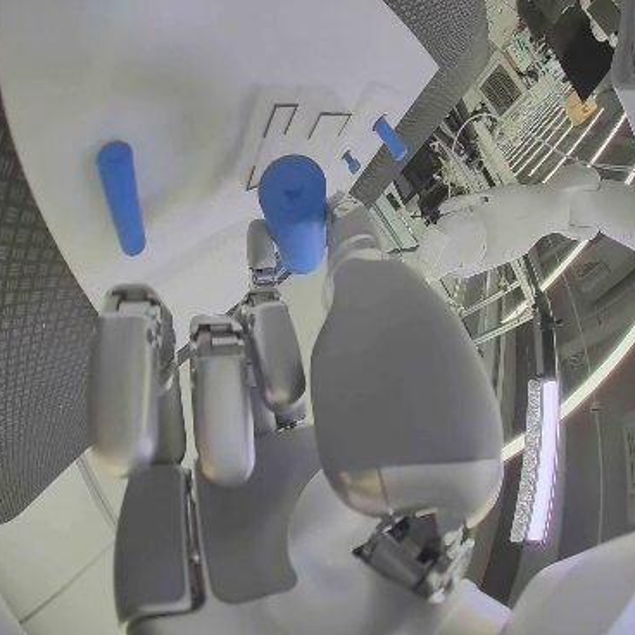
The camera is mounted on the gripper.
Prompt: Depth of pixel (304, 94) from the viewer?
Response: 12 cm

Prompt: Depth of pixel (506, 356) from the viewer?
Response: 204 cm

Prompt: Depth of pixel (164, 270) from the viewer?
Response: 15 cm

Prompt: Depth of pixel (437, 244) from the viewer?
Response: 32 cm

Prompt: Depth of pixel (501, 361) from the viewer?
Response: 199 cm

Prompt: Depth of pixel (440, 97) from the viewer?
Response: 32 cm

